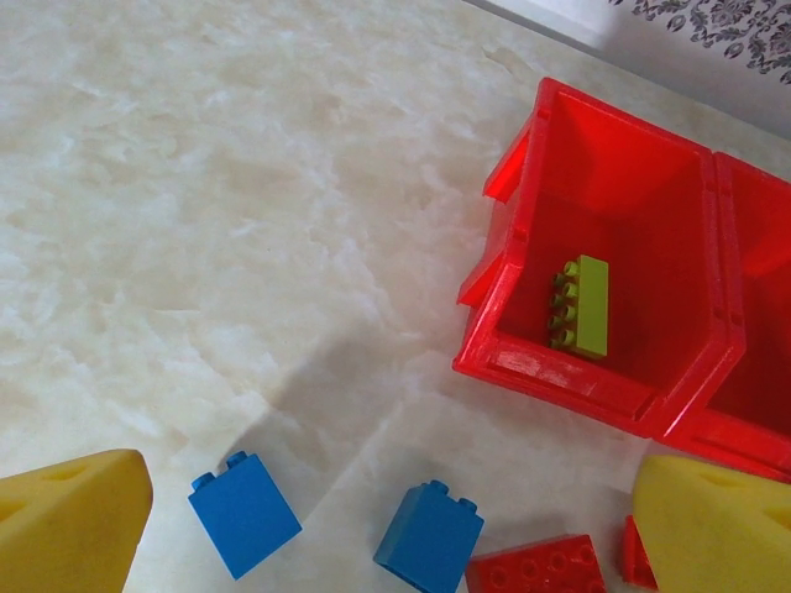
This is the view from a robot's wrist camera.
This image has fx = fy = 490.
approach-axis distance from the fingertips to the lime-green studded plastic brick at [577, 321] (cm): 18
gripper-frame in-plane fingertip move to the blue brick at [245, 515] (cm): 6 to the left, 10 down
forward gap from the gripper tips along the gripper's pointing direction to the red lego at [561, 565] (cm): 8
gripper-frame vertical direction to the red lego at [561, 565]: down
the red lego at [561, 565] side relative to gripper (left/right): right
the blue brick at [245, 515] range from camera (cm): 20
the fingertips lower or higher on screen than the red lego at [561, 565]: higher
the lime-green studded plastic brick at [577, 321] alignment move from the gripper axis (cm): 11 to the right, 6 down
